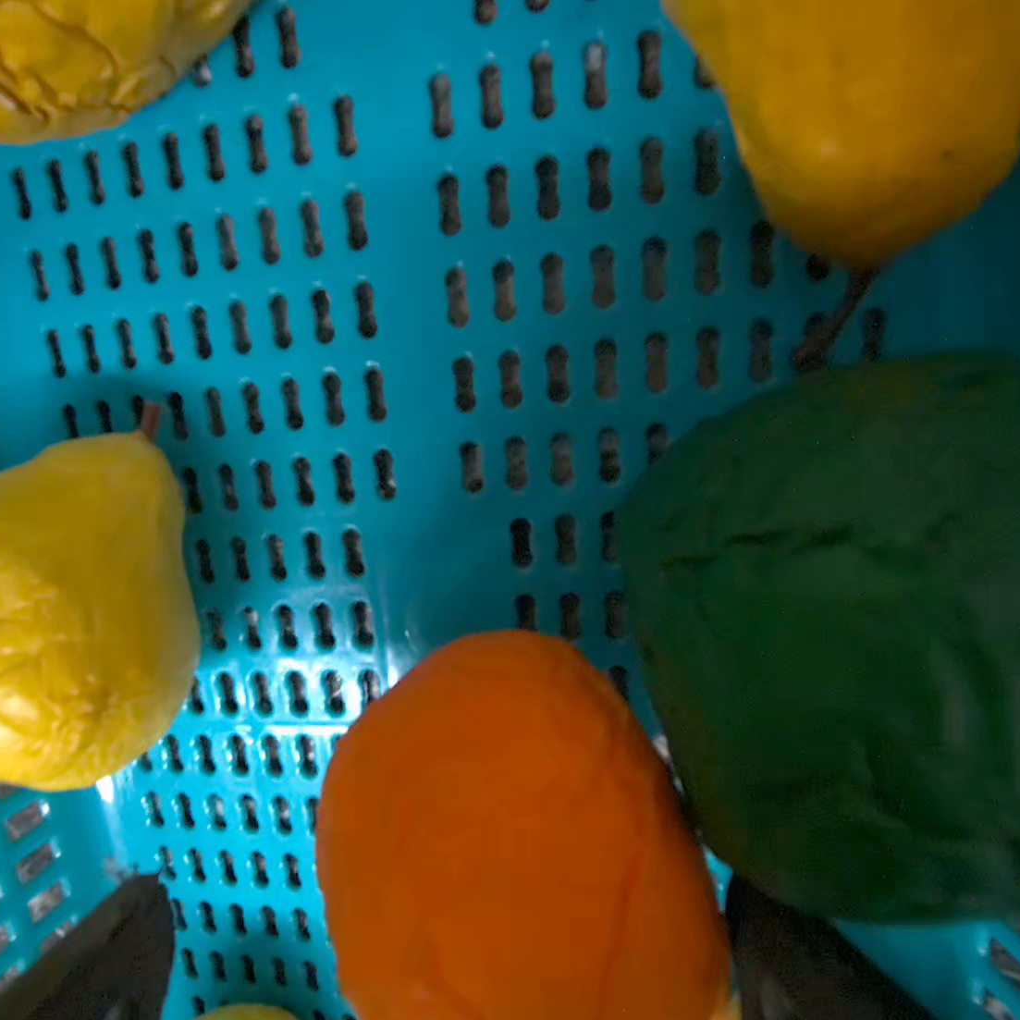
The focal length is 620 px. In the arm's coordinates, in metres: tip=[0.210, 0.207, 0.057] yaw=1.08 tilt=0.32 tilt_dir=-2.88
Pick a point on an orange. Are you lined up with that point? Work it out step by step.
Orange: at (514, 865)
Where the gripper would land: (444, 903)
Offset right in the picture ≈ 0.012 m
Offset up in the picture ≈ 0.016 m
Picture right, in the arm's axes = (cos(yaw), sin(yaw)) = (cos(1.08), sin(1.08)) = (0.471, 0.882)
Picture up, in the arm's axes = (-sin(yaw), cos(yaw)) = (-0.882, 0.471)
Move = offset right * picture right + offset up * picture up = 0.012 * (0.471, 0.882) + 0.016 * (-0.882, 0.471) = (-0.008, 0.018) m
New position = tip + move = (0.210, 0.207) + (-0.008, 0.018) = (0.202, 0.225) m
Distance to move = sqrt((-0.008)^2 + 0.018^2) = 0.01970 m
Lined up (within 0.02 m)? 0.01970 < 0.02, so yes
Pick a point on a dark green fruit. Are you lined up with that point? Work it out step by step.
Dark green fruit: at (928, 635)
Where the gripper would land: (444, 903)
Offset right in the picture ≈ 0.049 m
Offset up in the picture ≈ 0.050 m
Picture right, in the arm's axes = (cos(yaw), sin(yaw)) = (cos(1.08), sin(1.08)) = (0.471, 0.882)
Picture up, in the arm's axes = (-sin(yaw), cos(yaw)) = (-0.882, 0.471)
Move = offset right * picture right + offset up * picture up = 0.049 * (0.471, 0.882) + 0.050 * (-0.882, 0.471) = (-0.021, 0.067) m
New position = tip + move = (0.210, 0.207) + (-0.021, 0.067) = (0.189, 0.274) m
Distance to move = sqrt((-0.021)^2 + 0.067^2) = 0.070 m
Lined up (within 0.02 m)? 0.070 >= 0.02, so no
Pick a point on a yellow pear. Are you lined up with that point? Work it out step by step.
Yellow pear: at (25, 615)
Where the gripper would land: (444, 903)
Offset right in the picture ≈ -0.067 m
Offset up in the picture ≈ 0.039 m
Picture right, in the arm's axes = (cos(yaw), sin(yaw)) = (cos(1.08), sin(1.08)) = (0.471, 0.882)
Picture up, in the arm's axes = (-sin(yaw), cos(yaw)) = (-0.882, 0.471)
Move = offset right * picture right + offset up * picture up = -0.067 * (0.471, 0.882) + 0.039 * (-0.882, 0.471) = (-0.066, -0.041) m
New position = tip + move = (0.210, 0.207) + (-0.066, -0.041) = (0.144, 0.166) m
Distance to move = sqrt((-0.066)^2 + (-0.041)^2) = 0.078 m
Lined up (within 0.02 m)? 0.078 >= 0.02, so no
